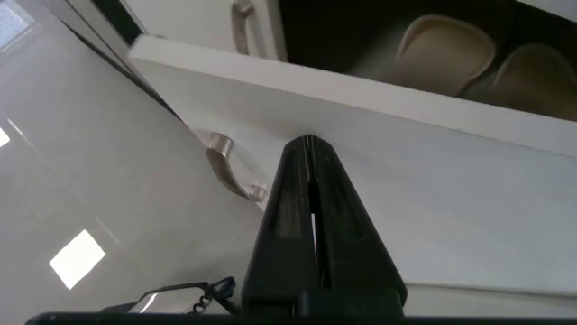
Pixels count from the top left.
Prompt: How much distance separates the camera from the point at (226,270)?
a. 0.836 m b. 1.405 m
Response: a

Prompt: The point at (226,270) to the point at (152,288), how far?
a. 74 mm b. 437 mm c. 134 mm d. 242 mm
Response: d

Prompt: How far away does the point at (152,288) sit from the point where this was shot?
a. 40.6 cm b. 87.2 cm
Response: b

